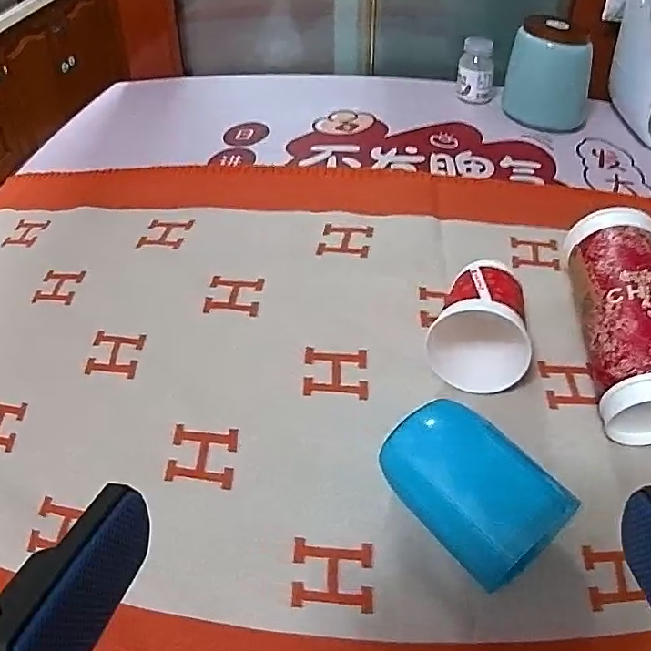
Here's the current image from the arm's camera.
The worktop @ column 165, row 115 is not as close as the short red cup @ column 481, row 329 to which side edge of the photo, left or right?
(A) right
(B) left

A

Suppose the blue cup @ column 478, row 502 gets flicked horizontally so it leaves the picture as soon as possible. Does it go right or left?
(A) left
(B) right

B

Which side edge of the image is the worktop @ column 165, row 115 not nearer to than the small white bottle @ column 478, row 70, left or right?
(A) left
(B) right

B

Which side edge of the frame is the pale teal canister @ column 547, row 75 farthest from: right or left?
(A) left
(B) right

A

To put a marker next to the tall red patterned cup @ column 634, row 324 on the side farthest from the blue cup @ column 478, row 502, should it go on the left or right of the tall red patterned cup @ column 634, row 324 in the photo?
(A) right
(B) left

A

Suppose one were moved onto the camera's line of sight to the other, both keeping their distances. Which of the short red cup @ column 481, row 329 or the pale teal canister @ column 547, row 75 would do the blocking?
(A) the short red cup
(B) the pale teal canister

A

